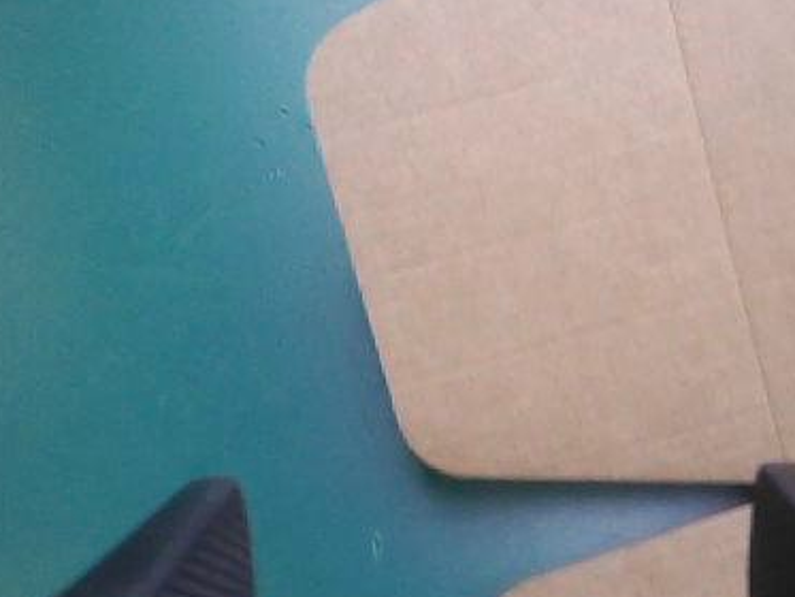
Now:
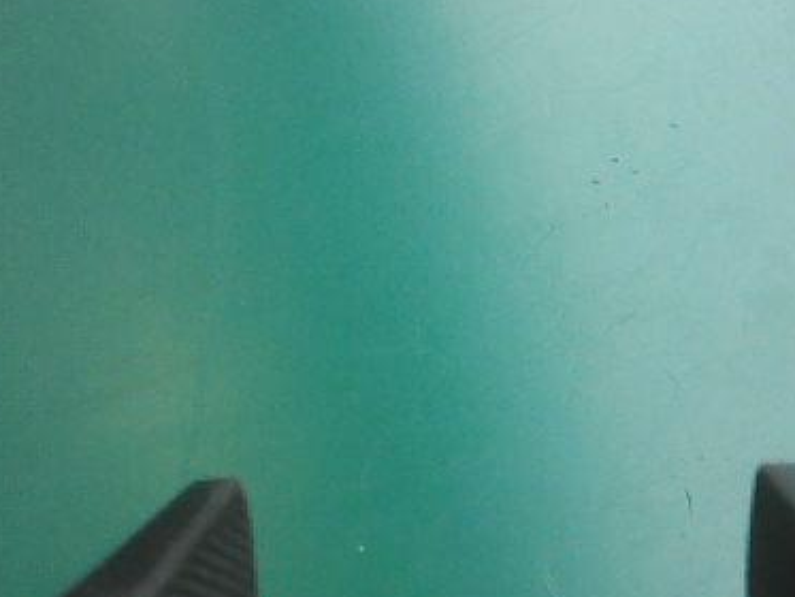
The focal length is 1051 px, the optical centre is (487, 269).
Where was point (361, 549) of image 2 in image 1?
out of view
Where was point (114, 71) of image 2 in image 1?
out of view
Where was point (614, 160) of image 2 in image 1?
[277, 121]
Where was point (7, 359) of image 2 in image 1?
out of view
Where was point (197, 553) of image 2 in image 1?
on the gripper
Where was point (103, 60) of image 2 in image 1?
out of view
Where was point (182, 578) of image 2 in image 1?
on the gripper
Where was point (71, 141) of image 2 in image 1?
out of view
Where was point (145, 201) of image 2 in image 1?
out of view
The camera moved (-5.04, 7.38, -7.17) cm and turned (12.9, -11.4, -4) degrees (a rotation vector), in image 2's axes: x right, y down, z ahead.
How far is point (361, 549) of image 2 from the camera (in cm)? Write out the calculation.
Same point in image 1: out of view, so can't triangulate
Depth ≈ 36.5 cm
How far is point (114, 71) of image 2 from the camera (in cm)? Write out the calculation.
Same point in image 1: out of view, so can't triangulate
Depth ≈ 52.3 cm
